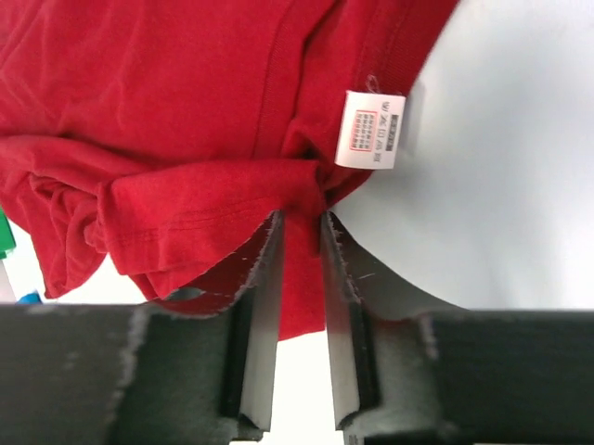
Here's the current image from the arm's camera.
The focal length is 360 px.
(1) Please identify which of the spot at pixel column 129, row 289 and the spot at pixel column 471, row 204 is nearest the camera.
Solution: The spot at pixel column 471, row 204
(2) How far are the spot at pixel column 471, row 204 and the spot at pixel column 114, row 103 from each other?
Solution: 8.9 in
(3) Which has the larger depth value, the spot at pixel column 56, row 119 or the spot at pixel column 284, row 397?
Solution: The spot at pixel column 56, row 119
